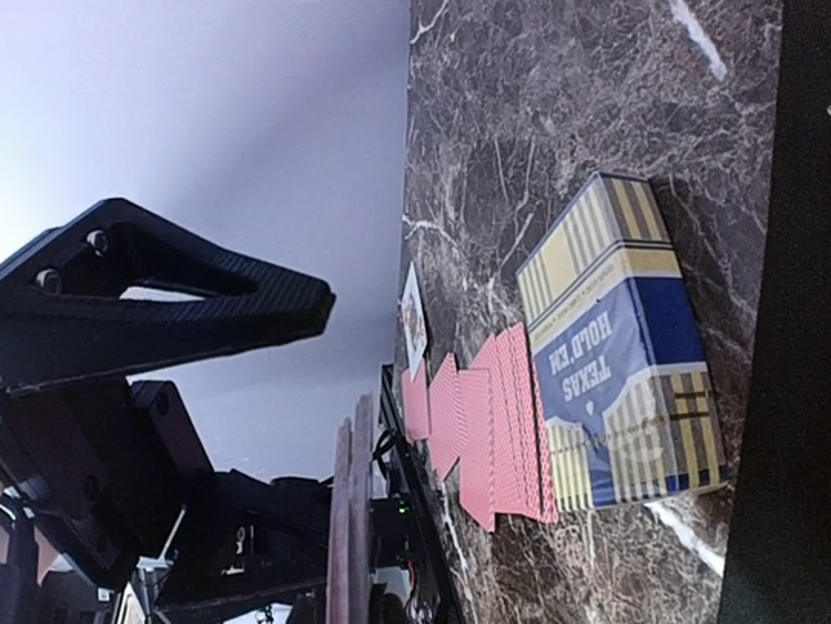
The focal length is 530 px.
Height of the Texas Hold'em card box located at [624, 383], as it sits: 2cm
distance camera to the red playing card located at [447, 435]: 35cm
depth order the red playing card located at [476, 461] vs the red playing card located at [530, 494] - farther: The red playing card located at [476, 461]
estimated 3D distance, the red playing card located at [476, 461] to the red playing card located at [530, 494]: 7cm
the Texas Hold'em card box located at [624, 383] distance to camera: 13cm
